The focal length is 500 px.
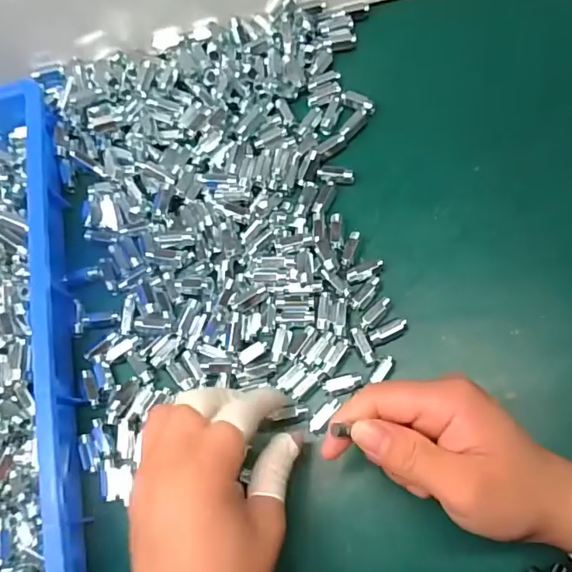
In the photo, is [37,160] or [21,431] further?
[37,160]

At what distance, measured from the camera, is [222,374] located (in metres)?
0.348

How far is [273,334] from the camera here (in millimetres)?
353

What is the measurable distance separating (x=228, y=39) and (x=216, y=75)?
0.033 metres

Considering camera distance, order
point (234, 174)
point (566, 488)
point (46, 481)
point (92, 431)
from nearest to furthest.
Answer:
point (566, 488) < point (46, 481) < point (92, 431) < point (234, 174)

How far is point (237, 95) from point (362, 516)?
0.337 meters

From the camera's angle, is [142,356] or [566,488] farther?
[142,356]

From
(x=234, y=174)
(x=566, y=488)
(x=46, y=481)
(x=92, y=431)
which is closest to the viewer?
(x=566, y=488)

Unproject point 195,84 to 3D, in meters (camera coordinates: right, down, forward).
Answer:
(-0.071, -0.162, 0.440)

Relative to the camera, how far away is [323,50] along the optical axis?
0.433 meters

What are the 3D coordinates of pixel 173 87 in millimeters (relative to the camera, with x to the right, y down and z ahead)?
(-90, -160, 442)

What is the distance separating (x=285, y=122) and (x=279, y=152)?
0.032 m

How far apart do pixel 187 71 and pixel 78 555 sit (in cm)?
37.4

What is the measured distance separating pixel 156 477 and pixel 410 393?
0.135 m

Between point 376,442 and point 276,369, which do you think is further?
point 276,369

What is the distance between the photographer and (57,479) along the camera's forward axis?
31.0 centimetres

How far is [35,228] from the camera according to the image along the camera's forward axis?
37.6cm

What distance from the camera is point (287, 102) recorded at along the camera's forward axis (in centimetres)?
42.2

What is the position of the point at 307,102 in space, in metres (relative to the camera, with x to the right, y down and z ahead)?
(0.020, -0.144, 0.420)

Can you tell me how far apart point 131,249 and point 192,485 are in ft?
0.711

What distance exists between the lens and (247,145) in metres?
0.407

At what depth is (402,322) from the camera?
13.19 inches

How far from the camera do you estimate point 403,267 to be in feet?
1.195
